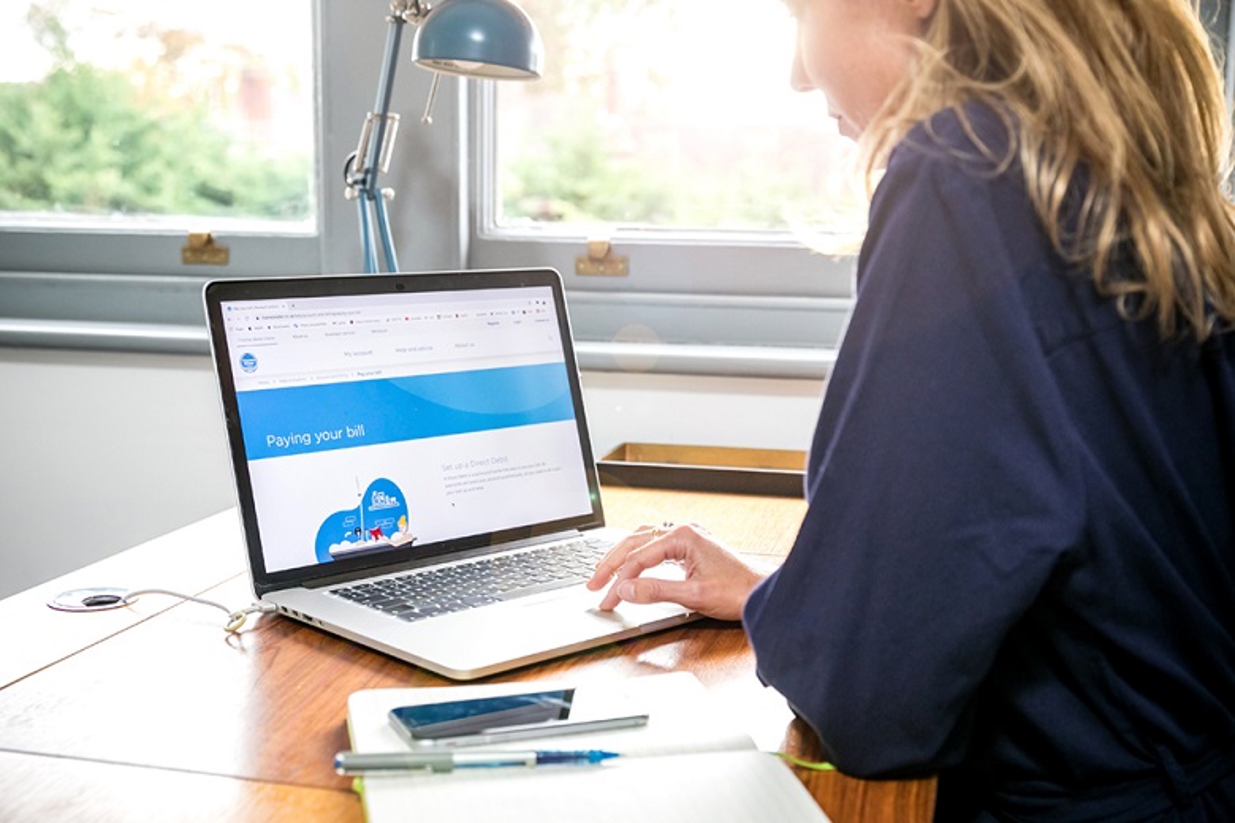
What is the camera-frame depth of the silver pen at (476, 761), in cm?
67.2
